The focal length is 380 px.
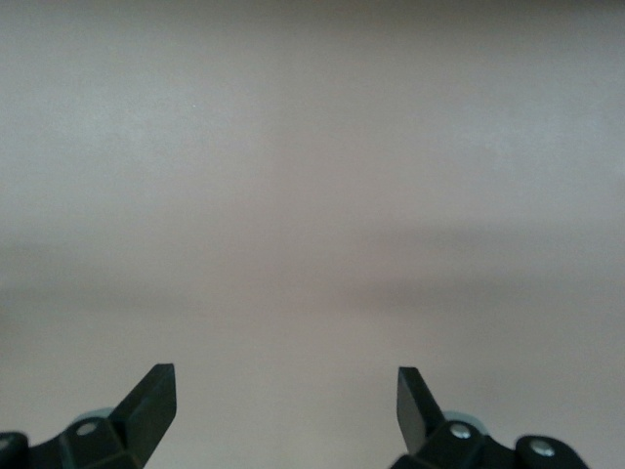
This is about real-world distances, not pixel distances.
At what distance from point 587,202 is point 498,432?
37.1cm

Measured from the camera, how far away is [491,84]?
0.49 m

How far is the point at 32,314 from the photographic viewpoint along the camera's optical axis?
54.0 centimetres

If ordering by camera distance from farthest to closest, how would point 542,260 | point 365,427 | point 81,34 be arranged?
1. point 365,427
2. point 542,260
3. point 81,34

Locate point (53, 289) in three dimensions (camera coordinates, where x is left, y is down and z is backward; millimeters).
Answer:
(373, 76, -533)

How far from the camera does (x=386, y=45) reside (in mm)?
480

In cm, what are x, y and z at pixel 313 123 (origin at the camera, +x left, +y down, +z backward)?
(0.1, -14.8, -49.7)

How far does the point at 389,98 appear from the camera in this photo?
19.42 inches

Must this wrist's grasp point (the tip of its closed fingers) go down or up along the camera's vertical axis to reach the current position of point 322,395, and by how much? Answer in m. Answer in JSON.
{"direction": "down", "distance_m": 0.180}

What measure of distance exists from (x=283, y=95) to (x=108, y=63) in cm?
22.5

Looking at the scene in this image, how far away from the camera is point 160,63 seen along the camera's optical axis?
18.83 inches

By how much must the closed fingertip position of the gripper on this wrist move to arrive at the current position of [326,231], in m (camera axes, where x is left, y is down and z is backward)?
(-0.027, -0.067, -0.361)

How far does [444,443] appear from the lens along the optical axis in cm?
9.9

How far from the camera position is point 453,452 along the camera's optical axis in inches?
3.77

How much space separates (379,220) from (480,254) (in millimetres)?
155

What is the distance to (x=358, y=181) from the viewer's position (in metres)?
0.51

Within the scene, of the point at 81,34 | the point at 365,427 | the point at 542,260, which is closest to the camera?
the point at 81,34

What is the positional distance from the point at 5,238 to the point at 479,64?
2.245 ft

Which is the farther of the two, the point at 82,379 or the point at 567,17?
the point at 82,379

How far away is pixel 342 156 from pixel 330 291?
18.9cm

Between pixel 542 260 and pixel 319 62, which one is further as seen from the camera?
pixel 542 260

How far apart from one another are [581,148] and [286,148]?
39.9cm

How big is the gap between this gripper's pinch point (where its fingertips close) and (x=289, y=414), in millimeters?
463

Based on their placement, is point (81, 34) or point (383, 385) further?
point (383, 385)

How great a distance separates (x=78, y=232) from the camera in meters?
0.52

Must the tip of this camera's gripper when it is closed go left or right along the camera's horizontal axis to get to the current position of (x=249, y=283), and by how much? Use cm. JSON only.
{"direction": "left", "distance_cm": 8.2}

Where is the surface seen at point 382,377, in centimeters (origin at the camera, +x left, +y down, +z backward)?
(-10.1, 21.2, -56.5)
